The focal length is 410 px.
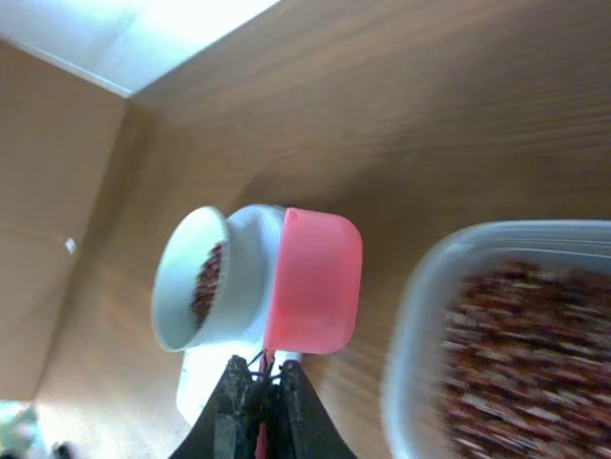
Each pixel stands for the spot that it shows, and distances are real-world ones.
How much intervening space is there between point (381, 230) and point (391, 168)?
4.9cm

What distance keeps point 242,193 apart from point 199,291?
0.144 metres

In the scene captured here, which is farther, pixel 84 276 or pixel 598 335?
pixel 84 276

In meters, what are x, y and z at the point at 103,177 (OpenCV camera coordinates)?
(-0.523, -0.133, 1.032)

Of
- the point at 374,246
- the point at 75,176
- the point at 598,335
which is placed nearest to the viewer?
the point at 598,335

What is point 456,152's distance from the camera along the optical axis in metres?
0.287

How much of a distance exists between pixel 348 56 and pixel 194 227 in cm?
22.2

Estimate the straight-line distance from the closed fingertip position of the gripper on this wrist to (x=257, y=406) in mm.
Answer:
19

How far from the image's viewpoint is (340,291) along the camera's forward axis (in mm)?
108

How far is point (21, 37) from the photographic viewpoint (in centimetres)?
87.6

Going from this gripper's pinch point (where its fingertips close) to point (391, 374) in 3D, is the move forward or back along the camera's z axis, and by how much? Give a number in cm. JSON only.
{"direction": "forward", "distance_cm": 9.2}

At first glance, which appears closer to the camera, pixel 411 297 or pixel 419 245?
pixel 411 297

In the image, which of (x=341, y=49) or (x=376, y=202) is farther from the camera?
(x=341, y=49)

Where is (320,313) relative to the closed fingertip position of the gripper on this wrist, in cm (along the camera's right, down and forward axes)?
(1.1, -1.4, 1.0)

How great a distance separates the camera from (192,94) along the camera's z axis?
70.7cm

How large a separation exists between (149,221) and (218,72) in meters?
0.271

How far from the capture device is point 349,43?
0.410 meters

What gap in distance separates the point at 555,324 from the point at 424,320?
4.9 cm

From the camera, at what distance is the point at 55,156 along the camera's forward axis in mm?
964

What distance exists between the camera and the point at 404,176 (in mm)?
314

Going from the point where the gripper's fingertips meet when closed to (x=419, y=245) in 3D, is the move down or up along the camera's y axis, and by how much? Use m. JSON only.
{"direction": "up", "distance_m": 0.024}

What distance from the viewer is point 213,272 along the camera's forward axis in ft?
1.228

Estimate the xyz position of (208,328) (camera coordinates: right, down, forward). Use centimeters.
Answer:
(-7.1, 7.2, 29.6)

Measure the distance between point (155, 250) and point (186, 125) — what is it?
0.219 metres

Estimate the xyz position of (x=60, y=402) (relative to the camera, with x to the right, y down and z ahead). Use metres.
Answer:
(-0.487, 0.344, 0.781)

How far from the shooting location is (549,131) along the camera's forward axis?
0.245 meters

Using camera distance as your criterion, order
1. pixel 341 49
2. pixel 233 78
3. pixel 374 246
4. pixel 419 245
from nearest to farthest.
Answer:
pixel 419 245 → pixel 374 246 → pixel 341 49 → pixel 233 78
